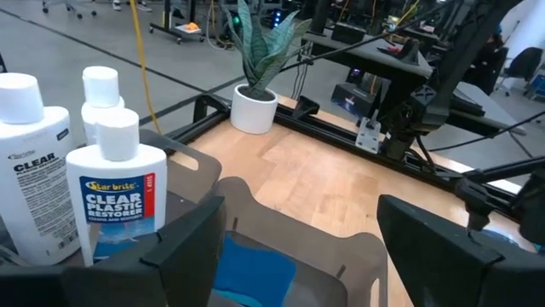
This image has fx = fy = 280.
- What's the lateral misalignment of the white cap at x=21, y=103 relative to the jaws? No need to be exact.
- left by 19 centimeters
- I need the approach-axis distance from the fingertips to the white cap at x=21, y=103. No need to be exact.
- ~10 centimeters
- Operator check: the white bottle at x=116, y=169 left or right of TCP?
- left
